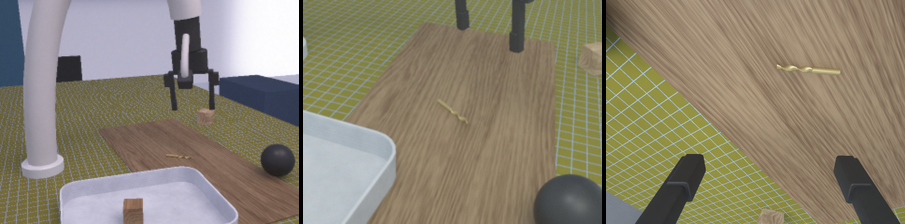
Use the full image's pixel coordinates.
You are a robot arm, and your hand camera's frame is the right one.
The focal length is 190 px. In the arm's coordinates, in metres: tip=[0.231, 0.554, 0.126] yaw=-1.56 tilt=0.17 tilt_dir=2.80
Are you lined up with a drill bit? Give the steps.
Drill bit: at (811, 69)
Spot straight below the gripper: (777, 80)
Error right in the picture ≈ 0.033 m
Error up in the picture ≈ 0.016 m
Picture right, in the arm's axes = (cos(yaw), sin(yaw)) = (cos(-1.56), sin(-1.56)) = (0.011, -1.000)
Picture up, in the arm's axes = (-sin(yaw), cos(yaw)) = (1.000, 0.011)
Move = error right × picture right + error up × picture up = 0.033 × (0.011, -1.000) + 0.016 × (1.000, 0.011) = (0.016, -0.033) m
Goal = tip + move = (0.231, 0.554) + (0.016, -0.033) = (0.247, 0.521) m
Distance to move = √(0.016² + (-0.033)²) = 0.037 m
Lined up (within 0.02 m)? 0.037 ≥ 0.02, so no
